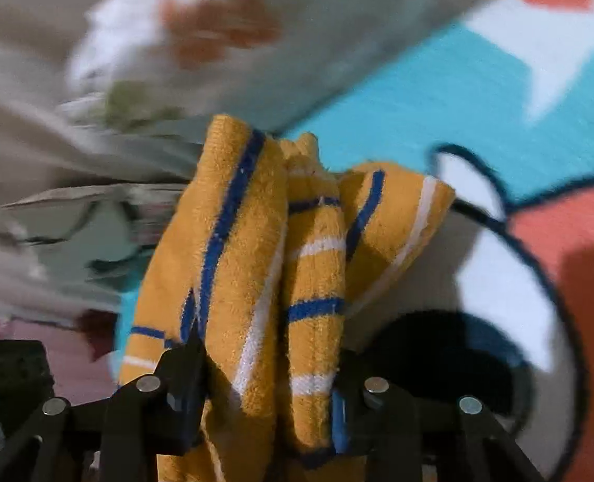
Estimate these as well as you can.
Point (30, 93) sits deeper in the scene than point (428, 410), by 158 millimetres.
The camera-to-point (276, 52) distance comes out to 196 millimetres.
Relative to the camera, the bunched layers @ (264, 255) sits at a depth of 90 millimetres.
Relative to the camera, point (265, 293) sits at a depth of 89 millimetres.
